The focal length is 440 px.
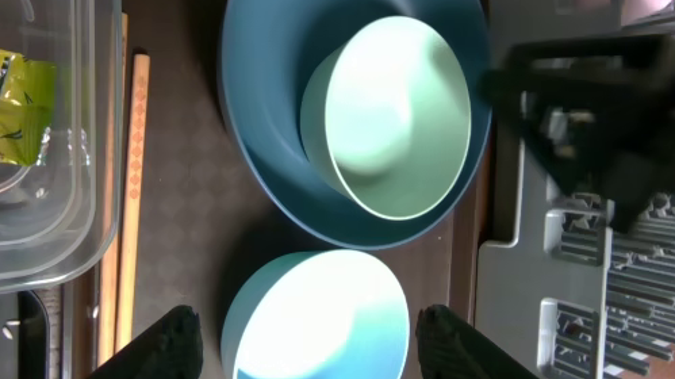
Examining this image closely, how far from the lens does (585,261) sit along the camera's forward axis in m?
0.34

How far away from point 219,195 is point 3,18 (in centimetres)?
13.1

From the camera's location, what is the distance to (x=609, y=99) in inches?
7.58

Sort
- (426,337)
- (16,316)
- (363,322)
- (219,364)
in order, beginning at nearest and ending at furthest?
(426,337) → (16,316) → (219,364) → (363,322)

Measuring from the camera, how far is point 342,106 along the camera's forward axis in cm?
29.1

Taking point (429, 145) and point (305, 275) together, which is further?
point (429, 145)

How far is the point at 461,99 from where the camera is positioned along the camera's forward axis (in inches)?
11.59

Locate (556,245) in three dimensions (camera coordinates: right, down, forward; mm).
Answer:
(171, 44, 358)

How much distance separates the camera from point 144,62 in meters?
0.21

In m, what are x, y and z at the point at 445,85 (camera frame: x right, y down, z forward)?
(0.072, -0.069, 0.296)

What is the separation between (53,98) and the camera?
173mm

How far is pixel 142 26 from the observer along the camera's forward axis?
8.40 inches

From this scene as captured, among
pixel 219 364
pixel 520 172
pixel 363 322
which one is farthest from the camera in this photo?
pixel 520 172

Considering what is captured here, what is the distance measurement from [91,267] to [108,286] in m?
0.01

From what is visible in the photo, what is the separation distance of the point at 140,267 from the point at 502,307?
0.30 meters

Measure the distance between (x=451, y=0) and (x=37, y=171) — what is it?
268mm

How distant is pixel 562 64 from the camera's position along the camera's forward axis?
258 mm

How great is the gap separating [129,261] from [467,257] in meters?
0.28

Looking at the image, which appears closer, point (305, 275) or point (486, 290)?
point (305, 275)

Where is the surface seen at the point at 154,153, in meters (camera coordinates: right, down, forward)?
(-0.096, -0.019, 0.224)

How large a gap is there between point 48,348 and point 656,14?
468 millimetres

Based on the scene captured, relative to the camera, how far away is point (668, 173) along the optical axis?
0.626 ft

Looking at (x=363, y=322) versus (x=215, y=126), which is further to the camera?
(x=363, y=322)
